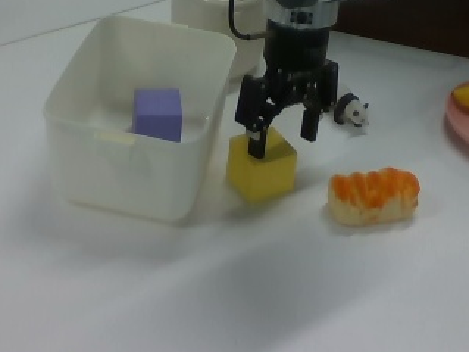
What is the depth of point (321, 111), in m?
1.104
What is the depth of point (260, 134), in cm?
104.9
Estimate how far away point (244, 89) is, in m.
1.027
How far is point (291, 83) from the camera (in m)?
1.049
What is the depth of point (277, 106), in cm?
103.9
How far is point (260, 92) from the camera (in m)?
1.018
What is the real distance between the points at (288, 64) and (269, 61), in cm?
2.6
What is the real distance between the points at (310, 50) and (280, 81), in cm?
5.3
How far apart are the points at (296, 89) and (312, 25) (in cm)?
8.8
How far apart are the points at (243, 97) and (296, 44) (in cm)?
8.6
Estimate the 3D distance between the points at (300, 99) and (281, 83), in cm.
4.6
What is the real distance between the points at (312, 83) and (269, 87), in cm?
5.9
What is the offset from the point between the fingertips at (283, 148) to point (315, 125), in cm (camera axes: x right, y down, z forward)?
4.1, -2.6, 1.3
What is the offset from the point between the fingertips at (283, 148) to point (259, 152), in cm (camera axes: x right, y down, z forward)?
-3.0, 0.1, -4.1
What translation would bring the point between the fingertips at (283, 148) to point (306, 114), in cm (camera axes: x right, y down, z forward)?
3.1, -4.0, 2.1
